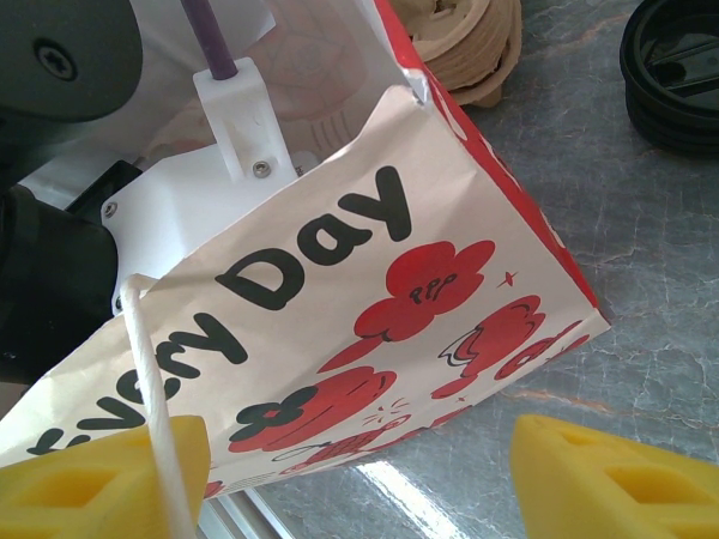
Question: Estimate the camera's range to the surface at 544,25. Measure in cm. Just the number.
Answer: 35

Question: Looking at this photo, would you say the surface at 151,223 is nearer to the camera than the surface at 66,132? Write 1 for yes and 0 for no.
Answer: 0

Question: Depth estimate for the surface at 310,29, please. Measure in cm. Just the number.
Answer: 17

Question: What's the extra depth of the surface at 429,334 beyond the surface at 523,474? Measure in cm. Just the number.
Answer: 6

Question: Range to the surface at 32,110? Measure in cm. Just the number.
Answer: 6

